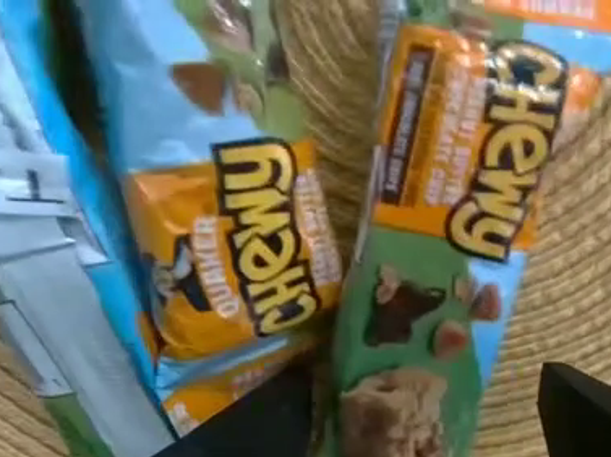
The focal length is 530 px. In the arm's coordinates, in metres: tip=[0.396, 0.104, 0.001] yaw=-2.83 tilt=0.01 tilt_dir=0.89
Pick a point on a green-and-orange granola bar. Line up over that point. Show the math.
Green-and-orange granola bar: at (433, 324)
Going straight down, the gripper lands at: (424, 383)
Gap right in the picture: about 0.000 m
Gap up in the picture: about 0.019 m
Picture right, in the arm's axes = (cos(yaw), sin(yaw)) = (cos(-2.83), sin(-2.83)) = (-0.952, -0.307)
Picture up, in the arm's axes = (-sin(yaw), cos(yaw)) = (0.307, -0.952)
Move = gap right * picture right + gap up * picture up = 0.000 * (-0.952, -0.307) + 0.019 * (0.307, -0.952) = (0.006, -0.018) m
Target = tip + move = (0.396, 0.104) + (0.006, -0.018) = (0.402, 0.086) m
Distance to move = sqrt(0.006^2 + (-0.018)^2) = 0.019 m
Lined up before the move (within 0.02 m)? 0.019 < 0.02, so yes
